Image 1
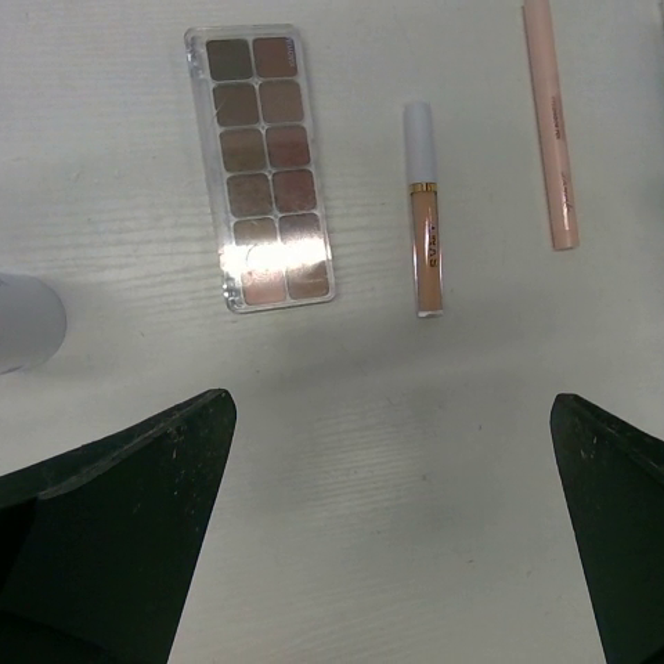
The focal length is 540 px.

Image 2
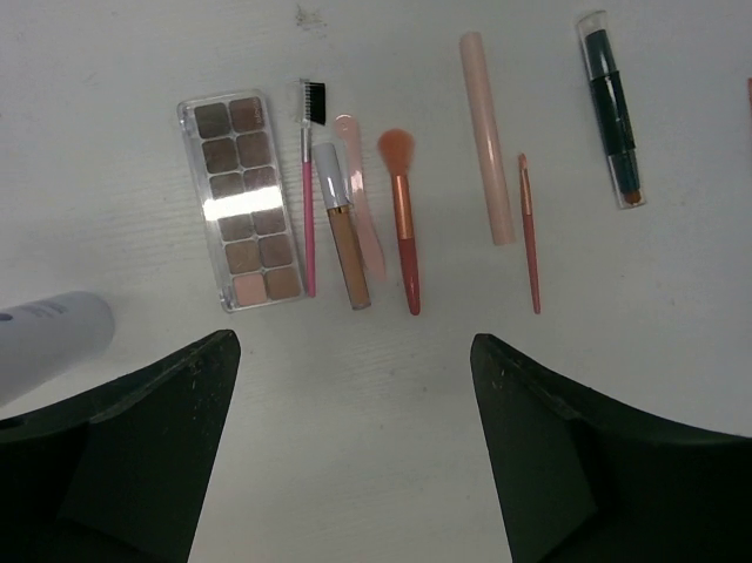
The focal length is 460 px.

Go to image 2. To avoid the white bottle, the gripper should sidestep right.
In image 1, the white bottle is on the left.
